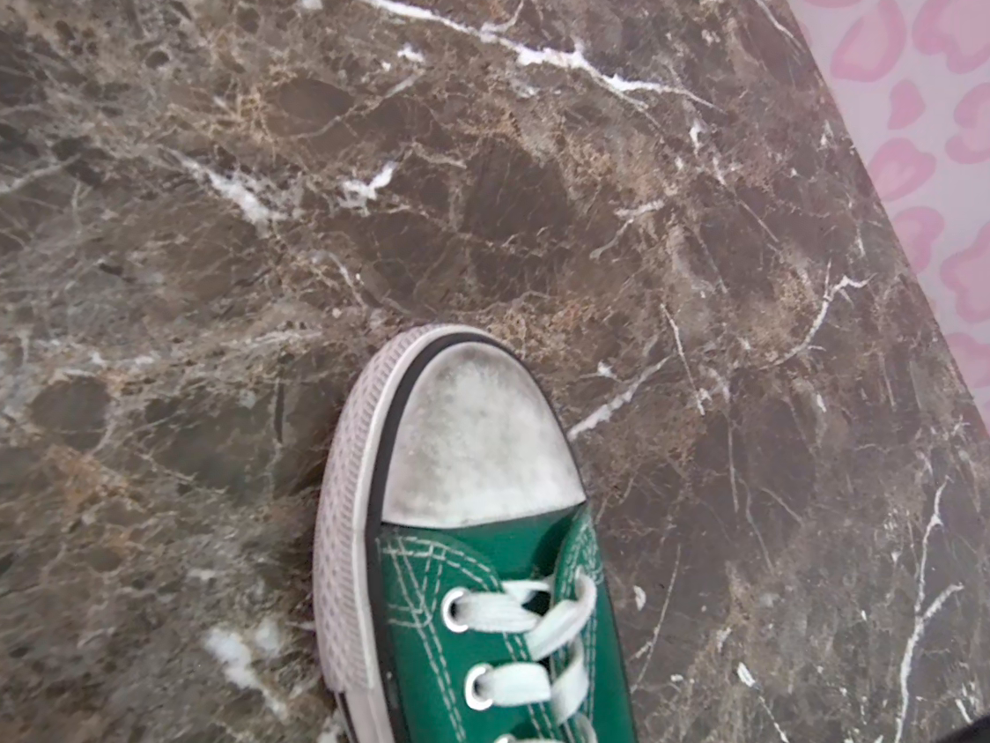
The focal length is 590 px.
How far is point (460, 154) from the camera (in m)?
0.242
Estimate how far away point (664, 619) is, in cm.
23.8
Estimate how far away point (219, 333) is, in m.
0.167
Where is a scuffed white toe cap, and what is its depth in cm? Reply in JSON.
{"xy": [479, 466], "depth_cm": 15.2}
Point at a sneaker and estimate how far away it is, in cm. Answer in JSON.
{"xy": [468, 632], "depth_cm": 14.1}
